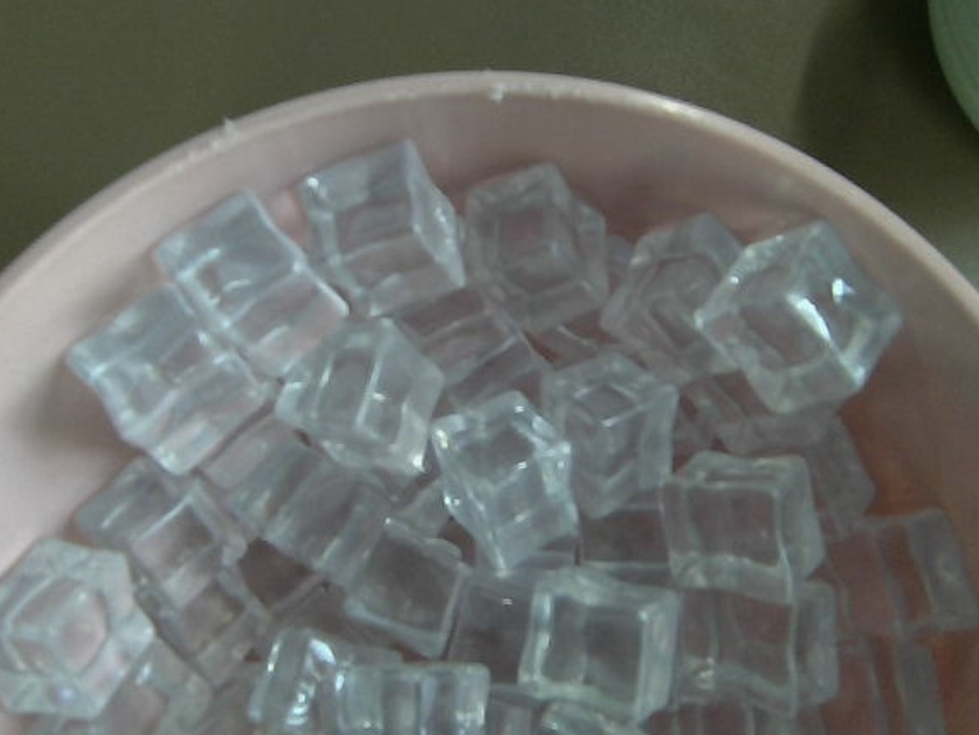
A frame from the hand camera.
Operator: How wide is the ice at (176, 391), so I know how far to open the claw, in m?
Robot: Somewhere near 0.023 metres.
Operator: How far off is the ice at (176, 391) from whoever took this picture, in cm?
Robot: The camera is 14.0 centimetres from the ice at (176, 391).
